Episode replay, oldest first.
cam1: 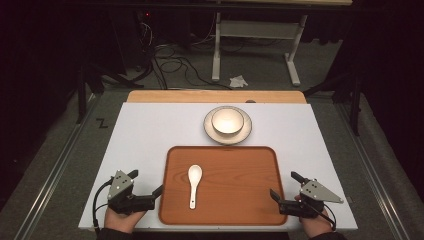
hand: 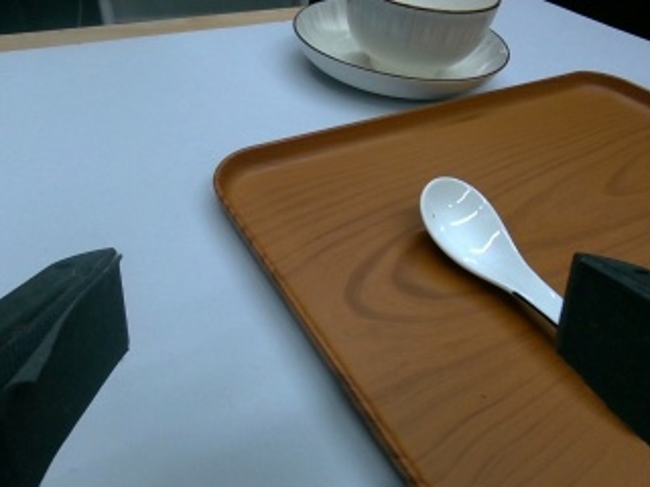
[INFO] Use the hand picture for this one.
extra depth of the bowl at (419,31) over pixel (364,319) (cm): 11.3
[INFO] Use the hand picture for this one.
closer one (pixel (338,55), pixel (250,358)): pixel (250,358)
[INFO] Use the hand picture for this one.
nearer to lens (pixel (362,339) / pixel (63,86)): pixel (362,339)
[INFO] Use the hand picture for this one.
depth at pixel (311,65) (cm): 38.9
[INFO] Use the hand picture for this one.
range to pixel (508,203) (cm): 27.1
